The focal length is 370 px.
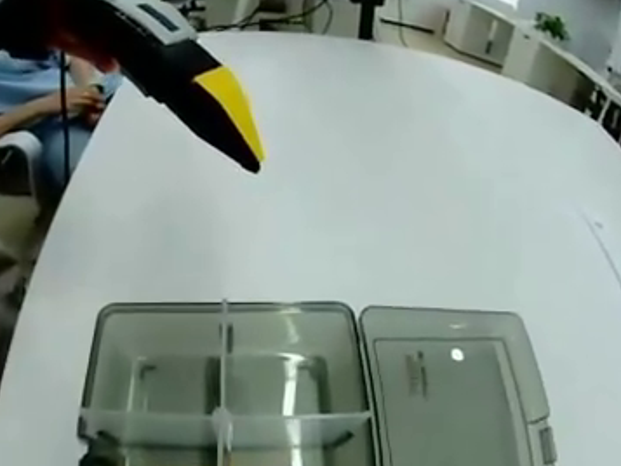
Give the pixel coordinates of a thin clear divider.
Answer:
(221, 385)

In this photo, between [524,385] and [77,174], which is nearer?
[524,385]

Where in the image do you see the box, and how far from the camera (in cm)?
(150, 346), 16.0 cm

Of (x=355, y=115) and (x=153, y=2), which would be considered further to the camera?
(x=355, y=115)

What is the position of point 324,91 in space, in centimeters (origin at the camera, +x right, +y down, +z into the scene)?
(2.5, -17.8, 44.2)

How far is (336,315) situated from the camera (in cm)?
16.4

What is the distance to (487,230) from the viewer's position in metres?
0.303

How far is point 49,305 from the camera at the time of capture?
18.7cm

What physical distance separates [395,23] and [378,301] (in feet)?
16.455

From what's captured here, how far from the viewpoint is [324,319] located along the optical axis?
16.4 centimetres

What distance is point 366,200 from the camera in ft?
0.971

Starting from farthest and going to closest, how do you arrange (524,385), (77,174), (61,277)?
(77,174) > (61,277) > (524,385)

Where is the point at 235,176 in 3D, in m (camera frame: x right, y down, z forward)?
(-0.059, -0.047, 0.294)

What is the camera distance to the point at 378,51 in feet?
2.056

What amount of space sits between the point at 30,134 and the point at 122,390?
78.8cm

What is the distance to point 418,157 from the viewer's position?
362mm

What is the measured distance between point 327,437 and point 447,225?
0.676ft

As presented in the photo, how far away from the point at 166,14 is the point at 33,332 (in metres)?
0.199

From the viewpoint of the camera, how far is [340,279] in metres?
0.235
